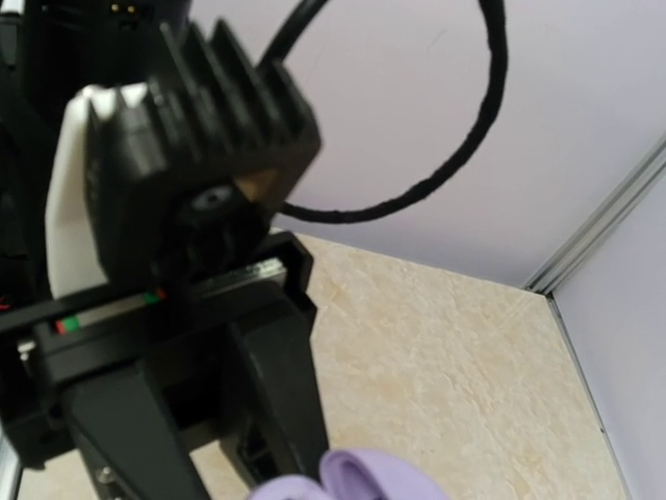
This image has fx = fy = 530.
What's the range from the camera to the spot at x=281, y=418 in mm?
=> 125 millimetres.
How far away from the viewer does the spot at x=142, y=377 sit in mm?
=> 118 millimetres.
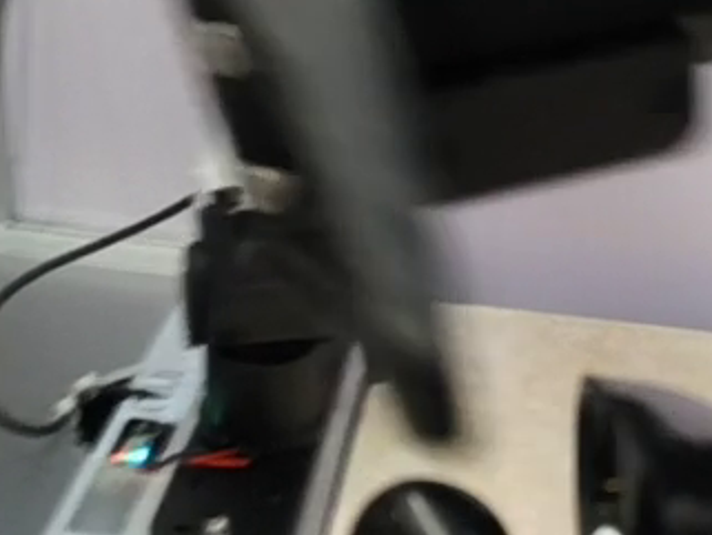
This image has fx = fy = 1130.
What's the range from the camera to the spot at x=373, y=289 in mm?
=> 95 millimetres.
How far away from the viewer does the spot at x=371, y=300 sit in mm?
=> 95 millimetres.
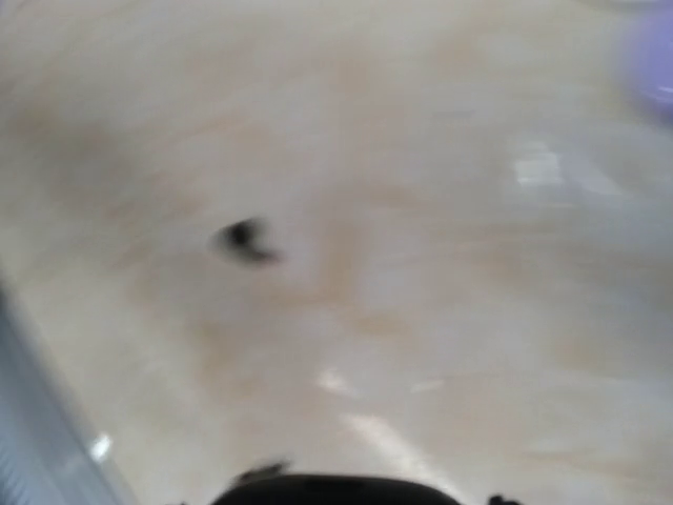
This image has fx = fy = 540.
What's the range from the camera to the spot at x=42, y=97 in mm?
=> 431 millimetres.
How far away from the viewer does the spot at x=265, y=189 sit in mm?
=> 282 millimetres.
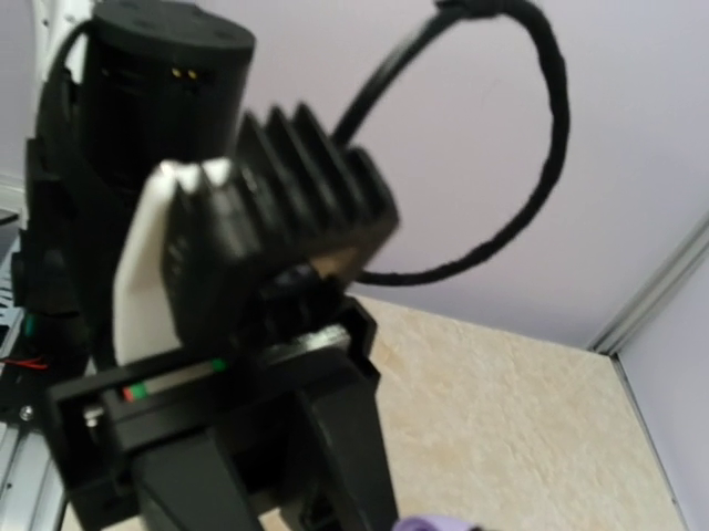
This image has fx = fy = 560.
What's the range from the camera to the spot at x=500, y=155 in mm?
=> 654 millimetres.
How far away from the viewer does the spot at x=249, y=443 sit in mm?
=> 145 millimetres.
